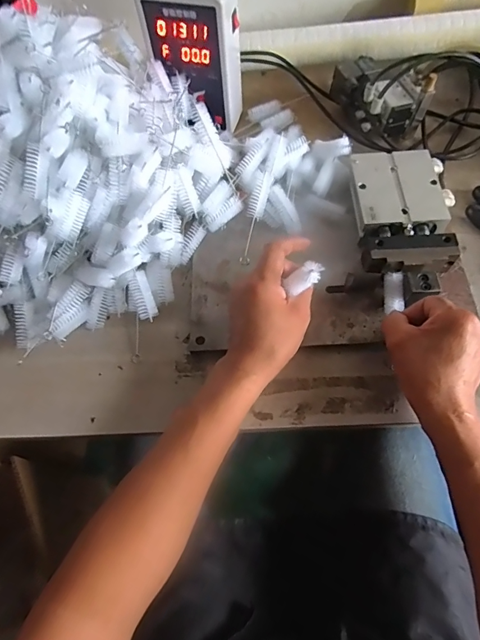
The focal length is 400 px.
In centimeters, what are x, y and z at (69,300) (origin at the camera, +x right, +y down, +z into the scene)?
(-18.4, -2.2, 43.2)

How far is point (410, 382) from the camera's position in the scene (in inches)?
13.57

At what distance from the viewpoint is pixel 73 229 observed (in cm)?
41.5

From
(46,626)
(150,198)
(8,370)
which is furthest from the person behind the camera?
(8,370)

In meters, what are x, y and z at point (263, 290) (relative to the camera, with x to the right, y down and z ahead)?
(0.021, -0.027, 0.361)

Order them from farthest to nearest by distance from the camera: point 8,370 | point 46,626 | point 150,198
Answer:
point 8,370 → point 150,198 → point 46,626

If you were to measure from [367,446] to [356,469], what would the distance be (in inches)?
1.27

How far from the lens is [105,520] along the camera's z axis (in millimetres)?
329

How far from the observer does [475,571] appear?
1.030 ft

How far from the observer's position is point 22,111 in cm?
38.9

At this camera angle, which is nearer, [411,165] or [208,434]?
[208,434]

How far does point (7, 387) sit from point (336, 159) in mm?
484

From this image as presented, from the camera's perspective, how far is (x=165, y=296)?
0.451 meters

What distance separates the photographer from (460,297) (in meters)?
0.441

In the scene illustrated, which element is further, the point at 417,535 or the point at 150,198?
the point at 417,535

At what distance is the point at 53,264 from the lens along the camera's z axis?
443 mm

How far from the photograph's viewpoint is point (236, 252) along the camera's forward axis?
0.481 m

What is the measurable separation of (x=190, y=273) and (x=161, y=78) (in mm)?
253

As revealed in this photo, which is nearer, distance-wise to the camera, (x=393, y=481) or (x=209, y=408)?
(x=209, y=408)

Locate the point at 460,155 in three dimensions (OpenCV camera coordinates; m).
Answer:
(0.299, -0.223, 0.531)

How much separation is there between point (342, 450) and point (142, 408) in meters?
0.282

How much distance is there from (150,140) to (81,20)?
0.476ft

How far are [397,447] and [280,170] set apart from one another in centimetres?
38.9
